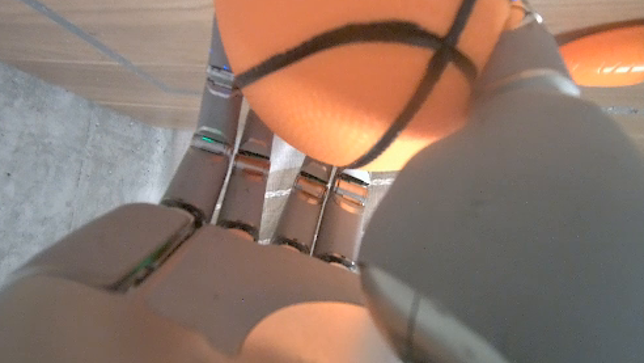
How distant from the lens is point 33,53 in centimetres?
36.8

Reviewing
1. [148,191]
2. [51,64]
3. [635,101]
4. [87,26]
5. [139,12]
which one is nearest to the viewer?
[139,12]

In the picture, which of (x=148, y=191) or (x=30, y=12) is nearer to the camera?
(x=30, y=12)

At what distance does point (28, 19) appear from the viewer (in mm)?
286

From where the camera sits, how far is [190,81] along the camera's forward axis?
0.416 metres

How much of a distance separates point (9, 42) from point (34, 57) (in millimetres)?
36

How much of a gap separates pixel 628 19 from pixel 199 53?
37.9 centimetres

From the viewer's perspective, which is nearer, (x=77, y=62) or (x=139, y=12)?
(x=139, y=12)

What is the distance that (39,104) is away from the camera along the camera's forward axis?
45.9 centimetres

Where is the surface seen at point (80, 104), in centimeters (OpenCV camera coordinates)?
(-44.5, -13.2, 52.1)

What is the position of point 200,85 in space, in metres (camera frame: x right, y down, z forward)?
(-0.182, -0.132, 0.429)

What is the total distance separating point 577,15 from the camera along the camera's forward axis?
21.8cm

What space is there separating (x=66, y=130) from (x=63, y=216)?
14.2 cm

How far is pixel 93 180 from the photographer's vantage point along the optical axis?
1.835 ft

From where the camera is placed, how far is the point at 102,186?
579 millimetres

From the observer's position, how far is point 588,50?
24.3cm

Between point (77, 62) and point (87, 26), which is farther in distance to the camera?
point (77, 62)

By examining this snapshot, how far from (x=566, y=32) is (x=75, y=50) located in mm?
513

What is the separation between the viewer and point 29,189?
0.455 meters

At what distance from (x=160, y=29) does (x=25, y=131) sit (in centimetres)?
35.1

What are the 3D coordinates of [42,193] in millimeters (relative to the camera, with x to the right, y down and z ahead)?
(-466, 18, 473)

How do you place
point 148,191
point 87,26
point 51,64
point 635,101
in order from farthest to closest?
point 148,191 → point 51,64 → point 635,101 → point 87,26

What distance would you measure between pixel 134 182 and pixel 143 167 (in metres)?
0.042
